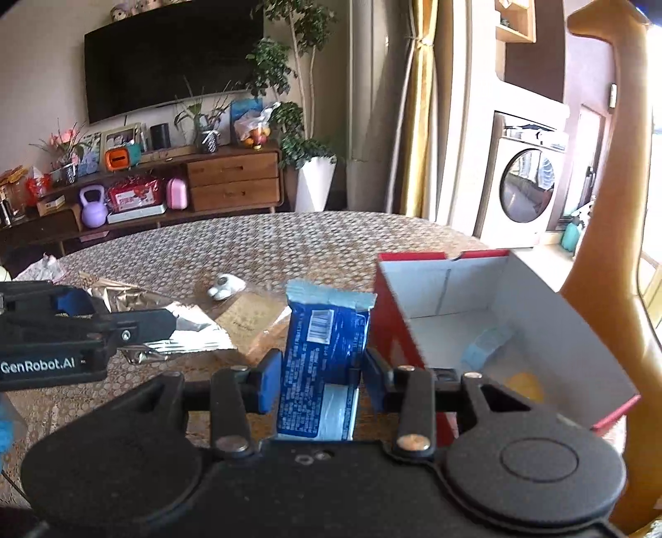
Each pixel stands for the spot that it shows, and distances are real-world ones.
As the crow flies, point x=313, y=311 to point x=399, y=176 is 4.8 ft.
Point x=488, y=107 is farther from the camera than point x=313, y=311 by 3.4 ft.
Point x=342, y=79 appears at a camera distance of 4.8 ft.
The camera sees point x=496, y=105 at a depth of 3.9 ft.
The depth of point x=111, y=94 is 4.3 ft.
